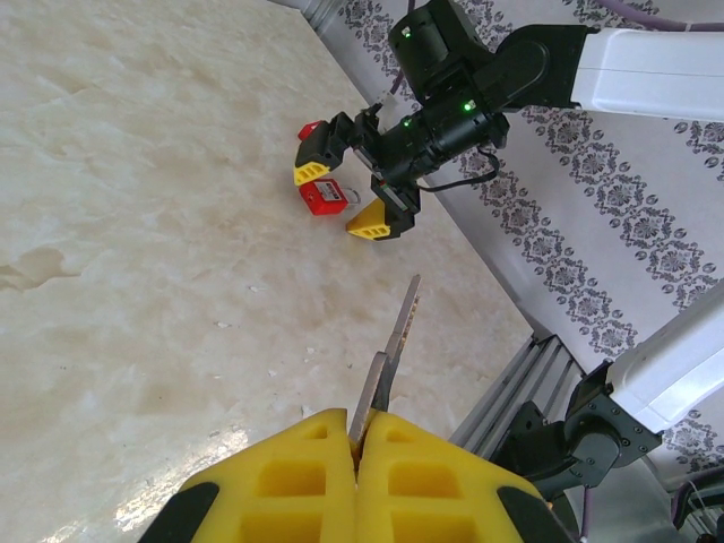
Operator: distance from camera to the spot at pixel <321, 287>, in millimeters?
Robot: 446 millimeters.
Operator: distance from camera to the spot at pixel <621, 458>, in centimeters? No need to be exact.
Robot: Depth: 39 centimeters.
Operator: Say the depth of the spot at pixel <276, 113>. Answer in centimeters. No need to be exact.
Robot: Approximately 57 centimeters.
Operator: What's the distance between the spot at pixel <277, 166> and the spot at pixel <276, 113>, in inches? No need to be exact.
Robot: 4 inches
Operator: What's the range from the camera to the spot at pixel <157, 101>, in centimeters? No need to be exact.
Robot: Around 44 centimeters.
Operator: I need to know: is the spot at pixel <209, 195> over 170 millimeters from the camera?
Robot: Yep
